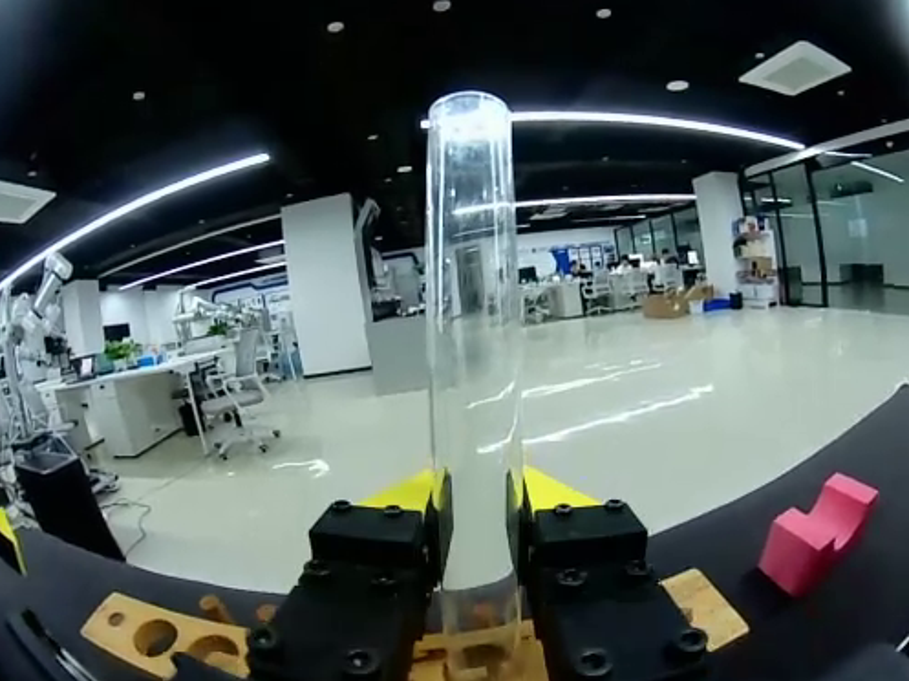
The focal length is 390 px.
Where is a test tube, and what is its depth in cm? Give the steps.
Location: (474, 299)
Opposite edges: (431, 395), (521, 394)
Size in pixels = √((521 - 431)² + (395 - 394)²) = 90 px
Actual size ≈ 2.1 cm
Distance from the camera = focal length × actual size / size in pixels = 390 × 2.1 / 90 = 9.1 cm
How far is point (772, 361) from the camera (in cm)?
284.6
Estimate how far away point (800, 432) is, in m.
1.63
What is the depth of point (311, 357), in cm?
473.0
